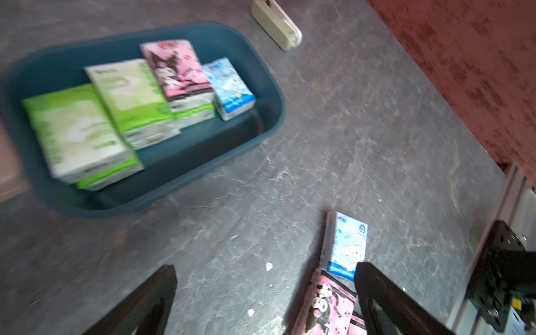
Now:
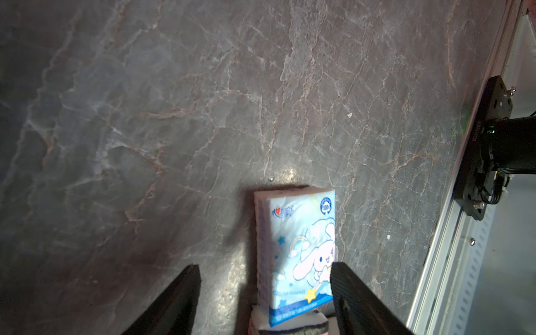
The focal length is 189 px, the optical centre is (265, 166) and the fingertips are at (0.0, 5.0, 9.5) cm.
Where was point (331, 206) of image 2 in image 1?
[365, 231]
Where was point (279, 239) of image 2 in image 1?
[338, 229]
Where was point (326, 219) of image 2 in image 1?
[361, 235]
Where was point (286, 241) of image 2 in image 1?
[341, 232]
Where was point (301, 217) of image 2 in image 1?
[349, 225]
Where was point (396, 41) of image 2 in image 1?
[411, 174]
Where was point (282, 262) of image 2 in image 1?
[338, 240]
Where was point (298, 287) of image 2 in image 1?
[343, 258]
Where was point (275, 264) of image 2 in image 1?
[335, 240]
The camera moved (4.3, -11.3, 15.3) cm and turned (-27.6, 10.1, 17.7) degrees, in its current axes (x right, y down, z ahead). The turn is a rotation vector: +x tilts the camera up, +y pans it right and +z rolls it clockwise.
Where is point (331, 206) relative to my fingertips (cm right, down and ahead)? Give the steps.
Match in image 1: (365, 231)
Lens distortion: small
With the camera's turn undone = (365, 231) rotated by (27.6, -10.1, -17.7) degrees = (325, 112)
Shift in y = 112 - 206 = -94 px
Pixels from centre = 112 - 166 = -54 px
Depth = (focal length · move down - pixels from centre · move ahead) / shift = (189 · (-11.3) - (-54) · 15.3) / (-94) = (-2135.7 - (-826.2)) / (-94) = -1309.5 / (-94) = 13.9 cm
Right of the camera ≈ 4.8 cm
Down from the camera ≈ 2.8 cm
From the fingertips = (right, down, depth) - fingertips = (4.8, 2.8, 13.9) - (0.0, 5.0, 9.5) = (4.8, -2.2, 4.4) cm
If I closed now, would that point be between the fingertips? no
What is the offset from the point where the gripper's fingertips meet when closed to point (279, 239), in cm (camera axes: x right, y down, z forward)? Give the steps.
Match in image 1: (338, 229)
Lens distortion: small
With the camera's turn undone = (338, 229) rotated by (27.6, -10.1, -17.7) degrees = (302, 117)
Shift in y = 117 - 239 = -122 px
Pixels from centre = 117 - 166 = -49 px
Depth = (focal length · move down - pixels from centre · move ahead) / shift = (189 · (-11.3) - (-49) · 15.3) / (-122) = (-2135.7 - (-749.7)) / (-122) = -1386 / (-122) = 11.4 cm
Right of the camera ≈ 0.8 cm
Down from the camera ≈ 4.1 cm
From the fingertips = (right, down, depth) - fingertips = (0.8, 4.1, 11.4) - (0.0, 5.0, 9.5) = (0.8, -0.9, 1.9) cm
If I closed now, would that point be between the fingertips? no
